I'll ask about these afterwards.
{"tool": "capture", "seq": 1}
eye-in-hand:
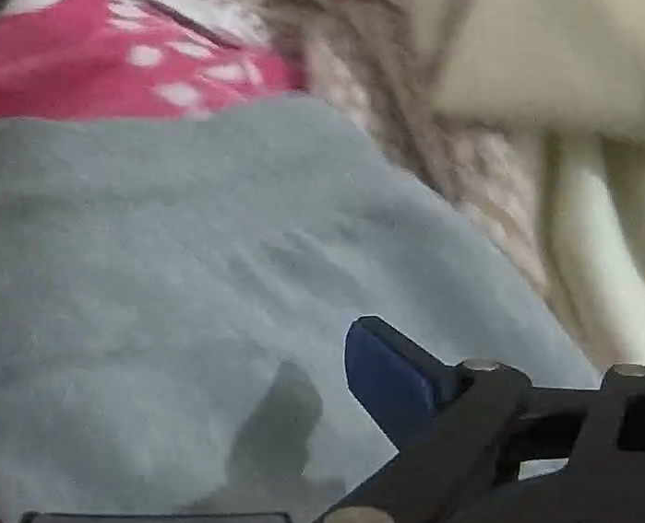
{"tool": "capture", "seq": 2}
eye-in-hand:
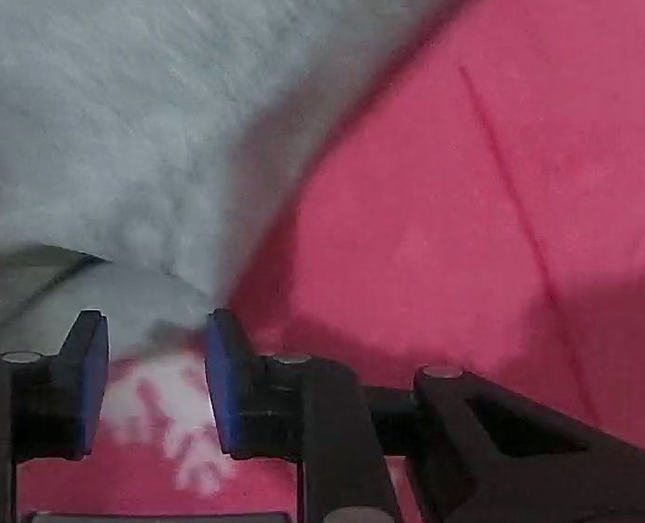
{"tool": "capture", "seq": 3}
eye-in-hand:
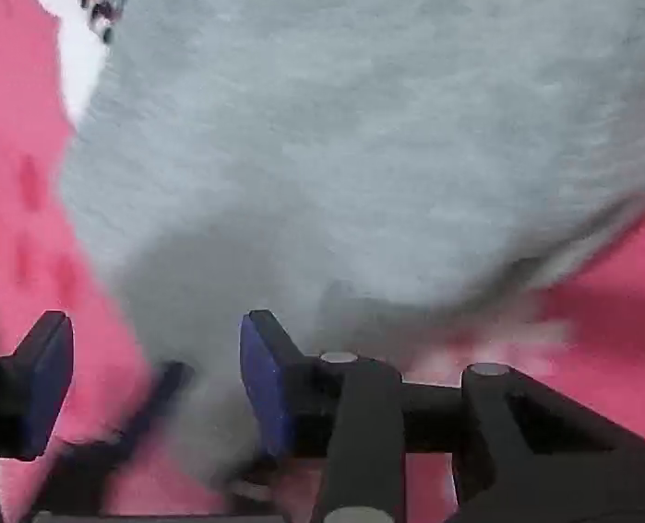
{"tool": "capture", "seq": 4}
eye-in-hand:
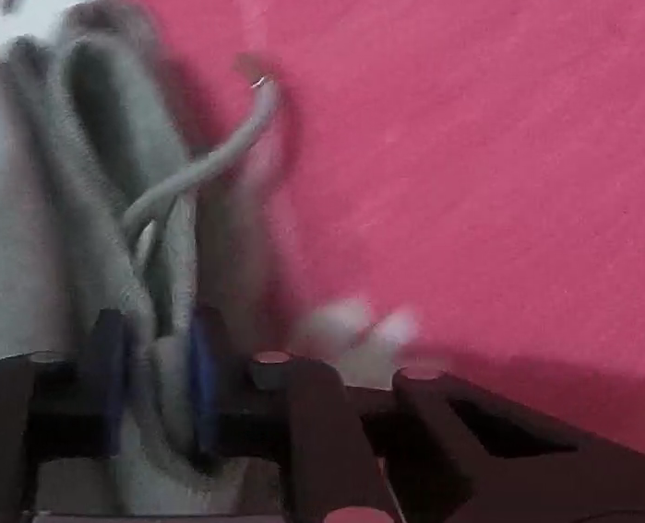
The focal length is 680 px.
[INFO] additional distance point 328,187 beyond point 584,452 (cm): 10.9
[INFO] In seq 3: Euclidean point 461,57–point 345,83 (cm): 5.1
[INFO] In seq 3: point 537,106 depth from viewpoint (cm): 18.3
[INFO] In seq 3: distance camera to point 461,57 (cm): 20.1
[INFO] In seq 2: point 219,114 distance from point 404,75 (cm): 5.6
